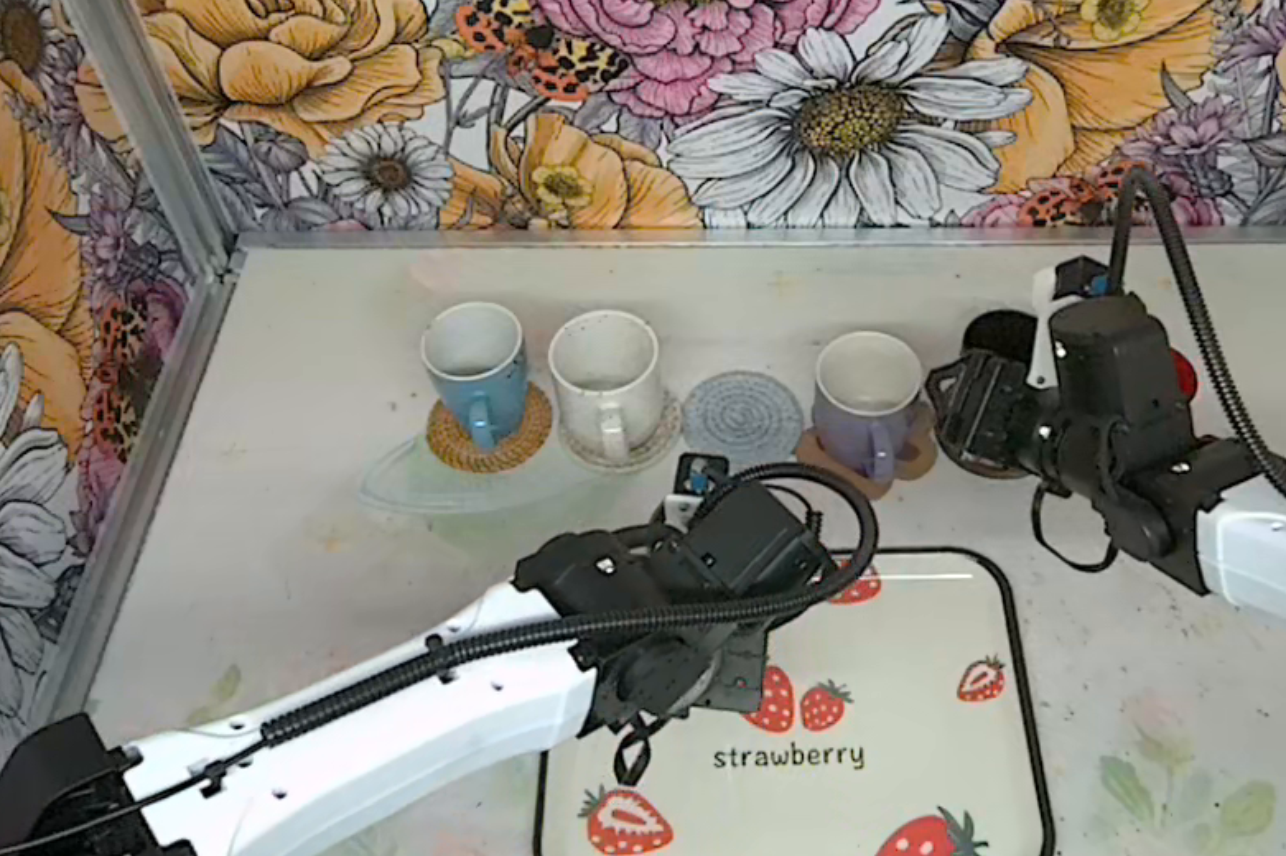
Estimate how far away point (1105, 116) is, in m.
1.19
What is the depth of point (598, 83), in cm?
115.5
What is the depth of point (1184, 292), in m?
0.64
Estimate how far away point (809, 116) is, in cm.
118.5
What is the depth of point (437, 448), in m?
1.08
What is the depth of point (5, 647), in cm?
94.3
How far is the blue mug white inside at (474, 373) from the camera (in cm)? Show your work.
Endpoints: (474, 300), (474, 446)
True span ~ 12.5 cm
Span in pixels = 446 - 300 = 146 px
Focal length ~ 1250 px
Distance = focal length * true span / span in pixels = 1250 * 12.5 / 146 = 107.0 cm
